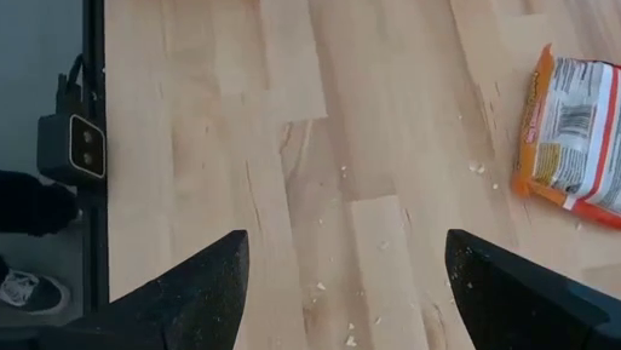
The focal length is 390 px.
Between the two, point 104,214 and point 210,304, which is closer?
point 210,304

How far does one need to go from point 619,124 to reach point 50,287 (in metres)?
1.362

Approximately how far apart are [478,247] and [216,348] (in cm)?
6.2

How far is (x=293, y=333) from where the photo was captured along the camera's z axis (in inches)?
11.99

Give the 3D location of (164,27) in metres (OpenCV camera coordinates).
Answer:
(-0.141, -0.142, 0.379)

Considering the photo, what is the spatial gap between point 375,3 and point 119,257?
33.0 centimetres

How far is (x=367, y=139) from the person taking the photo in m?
0.348

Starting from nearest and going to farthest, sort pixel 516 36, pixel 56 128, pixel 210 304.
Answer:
pixel 210 304, pixel 56 128, pixel 516 36

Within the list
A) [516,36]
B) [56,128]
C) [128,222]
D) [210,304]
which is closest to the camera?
[210,304]

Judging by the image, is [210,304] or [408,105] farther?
[408,105]

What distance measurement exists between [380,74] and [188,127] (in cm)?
18.2

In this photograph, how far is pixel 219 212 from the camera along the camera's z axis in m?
0.330

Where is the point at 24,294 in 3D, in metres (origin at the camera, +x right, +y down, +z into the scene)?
(-0.819, 0.344, 1.126)

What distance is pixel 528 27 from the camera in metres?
0.381

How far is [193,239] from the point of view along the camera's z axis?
324 millimetres

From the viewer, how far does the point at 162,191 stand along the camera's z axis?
335 mm

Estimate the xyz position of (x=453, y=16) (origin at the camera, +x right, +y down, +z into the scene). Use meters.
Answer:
(0.140, -0.156, 0.383)

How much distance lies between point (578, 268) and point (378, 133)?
199 millimetres

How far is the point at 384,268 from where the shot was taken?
31.8cm

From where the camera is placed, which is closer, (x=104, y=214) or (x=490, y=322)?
(x=490, y=322)

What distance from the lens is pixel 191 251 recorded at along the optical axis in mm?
322

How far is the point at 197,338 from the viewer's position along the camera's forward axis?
0.070 meters

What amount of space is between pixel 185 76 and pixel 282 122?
101 millimetres
